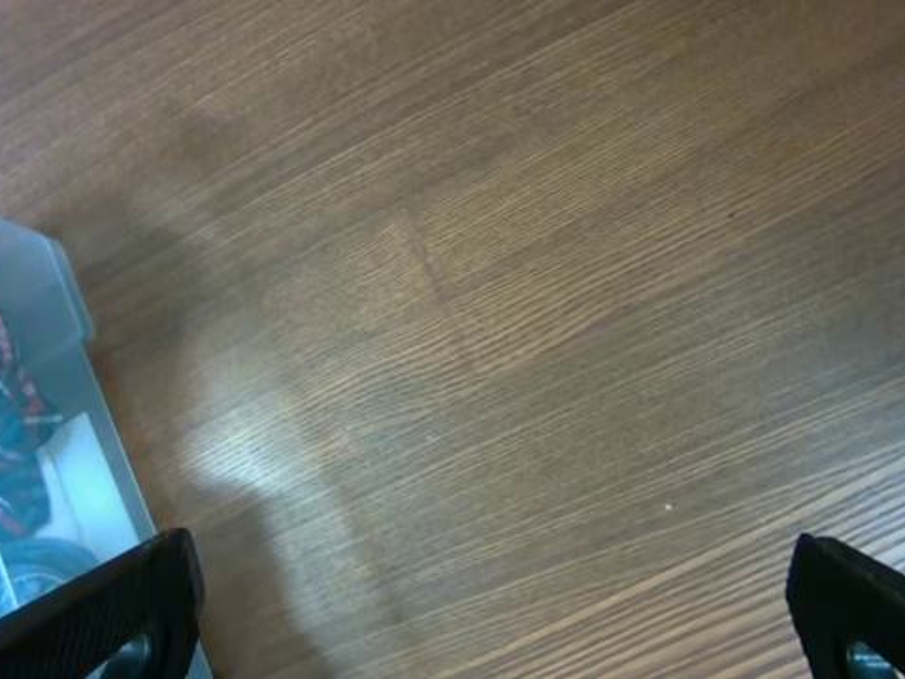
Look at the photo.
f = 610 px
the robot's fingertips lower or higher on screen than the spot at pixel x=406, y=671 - higher
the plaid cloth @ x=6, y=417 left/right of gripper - left
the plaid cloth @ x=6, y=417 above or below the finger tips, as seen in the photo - above
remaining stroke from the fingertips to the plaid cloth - 161 mm
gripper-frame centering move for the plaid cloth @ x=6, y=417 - left: 229 mm and down: 76 mm
